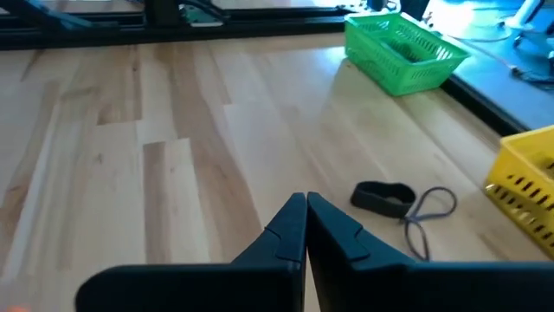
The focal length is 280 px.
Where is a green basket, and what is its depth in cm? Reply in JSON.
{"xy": [387, 60], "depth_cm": 36.7}
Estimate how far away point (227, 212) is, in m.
0.235
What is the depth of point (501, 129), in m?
0.345
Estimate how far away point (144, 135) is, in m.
0.286
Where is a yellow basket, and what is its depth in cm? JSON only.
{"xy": [520, 180], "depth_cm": 24.0}
